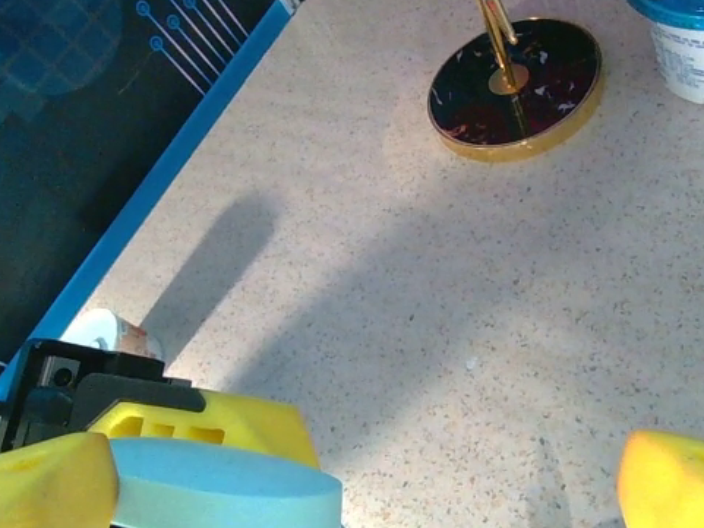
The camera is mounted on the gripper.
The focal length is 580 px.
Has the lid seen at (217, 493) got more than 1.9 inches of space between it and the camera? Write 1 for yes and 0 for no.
1
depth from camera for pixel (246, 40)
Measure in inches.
32.2
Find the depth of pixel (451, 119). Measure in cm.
51.3
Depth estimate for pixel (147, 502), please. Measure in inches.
3.8
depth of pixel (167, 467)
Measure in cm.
10.4
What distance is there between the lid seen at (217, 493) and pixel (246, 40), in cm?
81.9
